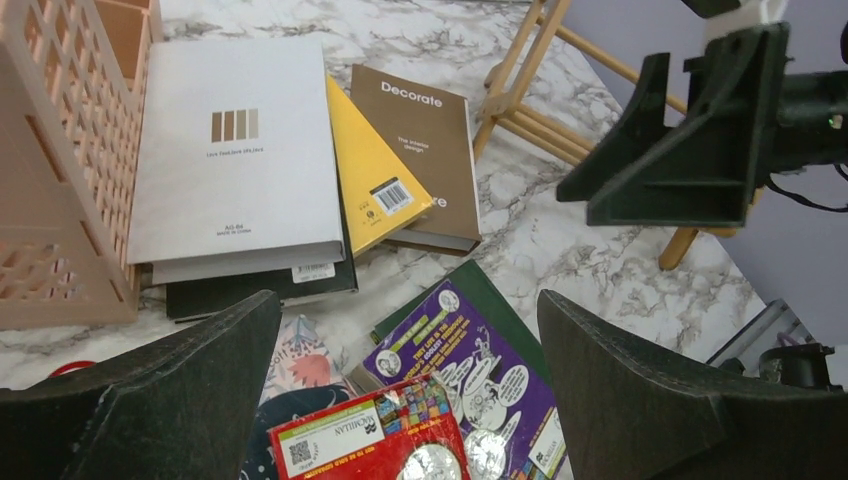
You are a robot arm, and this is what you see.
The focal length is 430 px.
the yellow book observed depth: 0.421 meters
the yellow book horizontal side vs hand: Left
